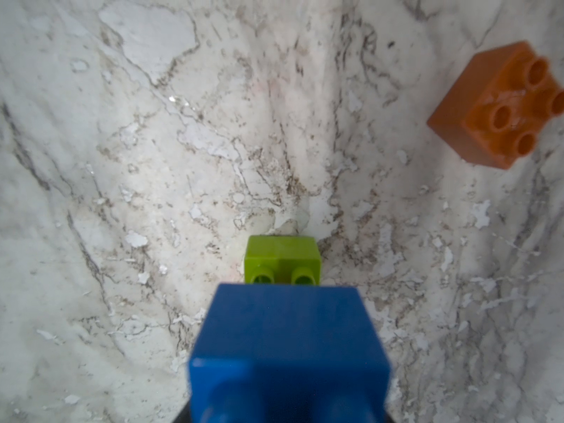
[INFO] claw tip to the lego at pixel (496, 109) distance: 12 centimetres.
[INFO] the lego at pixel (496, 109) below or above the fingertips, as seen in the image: Above.
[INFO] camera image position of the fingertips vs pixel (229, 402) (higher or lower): Higher.
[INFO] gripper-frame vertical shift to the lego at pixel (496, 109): Up: 8 centimetres.
